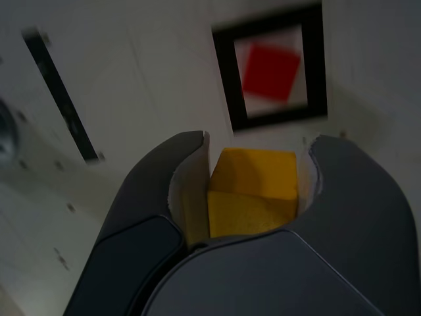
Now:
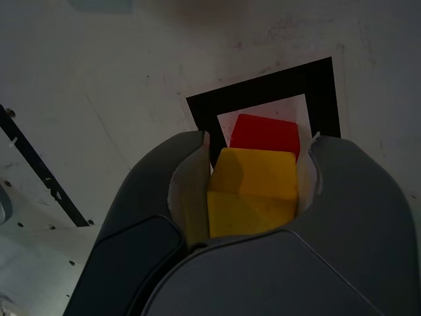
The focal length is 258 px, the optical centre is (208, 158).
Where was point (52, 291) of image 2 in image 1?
[39, 245]
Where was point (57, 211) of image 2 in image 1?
[68, 145]
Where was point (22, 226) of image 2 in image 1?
[25, 165]
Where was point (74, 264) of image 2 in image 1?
[73, 210]
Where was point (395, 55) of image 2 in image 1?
[363, 4]
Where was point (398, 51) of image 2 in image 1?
[365, 1]
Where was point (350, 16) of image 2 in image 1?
out of view
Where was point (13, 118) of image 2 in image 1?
[47, 44]
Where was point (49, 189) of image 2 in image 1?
[66, 121]
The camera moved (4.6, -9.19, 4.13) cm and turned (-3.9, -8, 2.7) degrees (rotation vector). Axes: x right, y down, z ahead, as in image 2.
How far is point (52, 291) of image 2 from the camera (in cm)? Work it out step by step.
Same point in image 1: (39, 245)
Lens distortion: small
Corrected for the turn = (39, 245) rotated by (3.9, 8, -2.7) degrees = (93, 227)
Parallax in y = 227 − 291 = -64 px
Pixels from centre = 227 − 158 = 69 px
Depth = (focal length × move down − pixels from centre × move ahead) / parallax = (258 × (-9.19) − 69 × 4.13) / (-64) = (-2371.02 − 284.97) / (-64) = -2655.99 / (-64) = 41.5 cm
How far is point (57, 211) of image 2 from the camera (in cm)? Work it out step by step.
Same point in image 1: (68, 145)
Lens distortion: small
Corrected for the turn = (68, 145) rotated by (3.9, 8, -2.7) degrees = (110, 134)
Parallax in y = 134 − 211 = -77 px
Pixels from centre = 134 − 158 = -24 px
Depth = (focal length × move down − pixels from centre × move ahead) / parallax = (258 × (-9.19) − (-24) × 4.13) / (-77) = (-2371.02 − (-99.12)) / (-77) = -2271.9 / (-77) = 29.5 cm
